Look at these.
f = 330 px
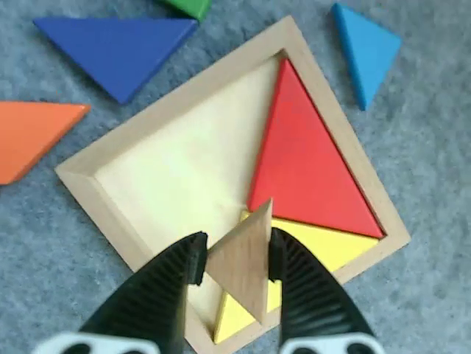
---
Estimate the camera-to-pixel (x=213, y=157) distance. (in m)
0.154
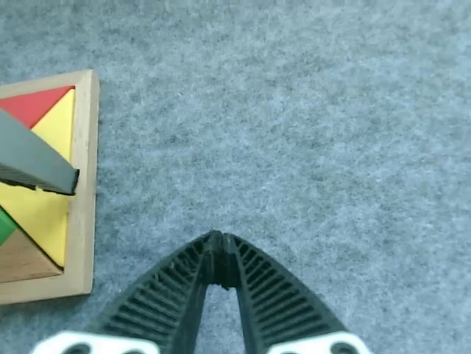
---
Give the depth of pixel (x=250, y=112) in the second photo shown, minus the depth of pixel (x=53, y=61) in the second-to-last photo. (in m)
0.030
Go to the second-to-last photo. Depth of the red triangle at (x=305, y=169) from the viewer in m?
0.152
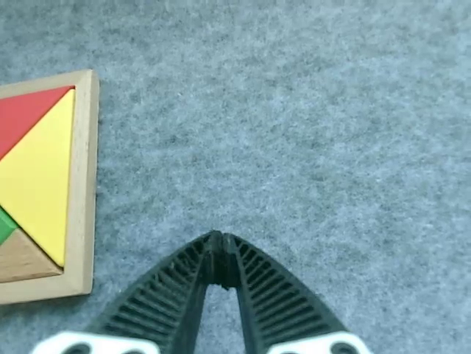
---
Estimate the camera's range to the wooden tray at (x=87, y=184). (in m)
0.163
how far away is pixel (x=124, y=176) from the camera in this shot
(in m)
0.172
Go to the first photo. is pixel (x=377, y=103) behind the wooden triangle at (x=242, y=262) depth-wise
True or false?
True
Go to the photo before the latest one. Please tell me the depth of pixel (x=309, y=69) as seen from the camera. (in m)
0.177
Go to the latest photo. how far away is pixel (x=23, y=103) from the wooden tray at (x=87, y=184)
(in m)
0.066
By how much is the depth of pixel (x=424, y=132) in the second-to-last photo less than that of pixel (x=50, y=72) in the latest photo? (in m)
0.043
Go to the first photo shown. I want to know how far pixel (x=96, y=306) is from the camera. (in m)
0.164
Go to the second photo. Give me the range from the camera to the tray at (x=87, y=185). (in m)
0.164
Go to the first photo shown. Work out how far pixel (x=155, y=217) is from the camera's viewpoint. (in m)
0.157
